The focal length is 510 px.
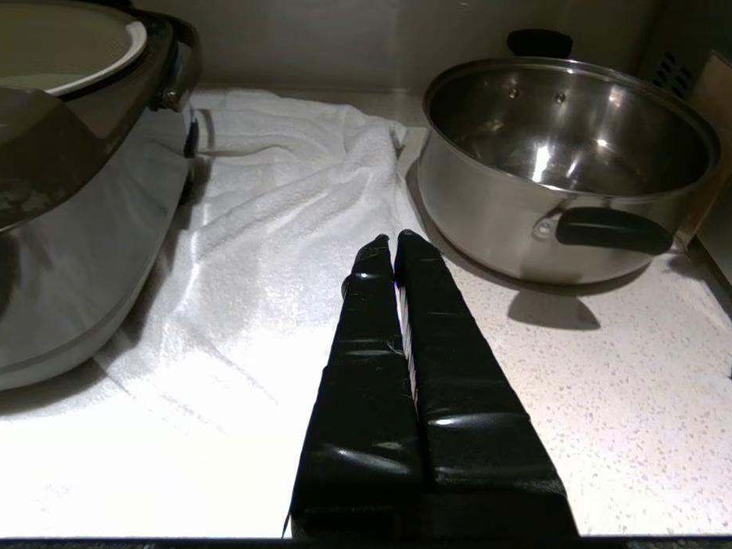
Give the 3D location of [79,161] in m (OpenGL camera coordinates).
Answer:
(-0.148, 0.058, -0.260)

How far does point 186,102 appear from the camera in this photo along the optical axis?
412 millimetres

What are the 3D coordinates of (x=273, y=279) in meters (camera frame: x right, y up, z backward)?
(-0.077, -0.004, -0.422)

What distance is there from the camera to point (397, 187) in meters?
0.52

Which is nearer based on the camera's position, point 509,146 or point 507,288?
point 507,288

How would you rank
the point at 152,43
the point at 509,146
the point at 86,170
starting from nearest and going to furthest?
the point at 86,170, the point at 152,43, the point at 509,146

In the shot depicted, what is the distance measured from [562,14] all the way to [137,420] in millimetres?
583

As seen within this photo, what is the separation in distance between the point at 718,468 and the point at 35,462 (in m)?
0.43

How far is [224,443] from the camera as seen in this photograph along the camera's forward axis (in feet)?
1.05

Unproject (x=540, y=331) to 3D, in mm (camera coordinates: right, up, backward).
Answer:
(138, -46, -402)

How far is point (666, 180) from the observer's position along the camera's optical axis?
1.481 ft

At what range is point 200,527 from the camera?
0.28m

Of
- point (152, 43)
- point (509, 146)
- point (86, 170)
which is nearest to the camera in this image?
point (86, 170)

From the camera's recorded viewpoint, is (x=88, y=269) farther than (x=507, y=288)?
No

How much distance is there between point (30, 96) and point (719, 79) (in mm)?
513

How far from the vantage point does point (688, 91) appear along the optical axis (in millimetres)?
480

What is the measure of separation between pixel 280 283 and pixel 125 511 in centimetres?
19.6

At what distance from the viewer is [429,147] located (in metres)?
0.43

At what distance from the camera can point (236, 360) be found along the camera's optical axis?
0.36m

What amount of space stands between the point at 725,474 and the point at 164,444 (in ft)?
1.19

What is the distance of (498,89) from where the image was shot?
523mm

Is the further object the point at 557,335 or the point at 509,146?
the point at 509,146

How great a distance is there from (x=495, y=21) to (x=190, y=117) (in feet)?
1.18
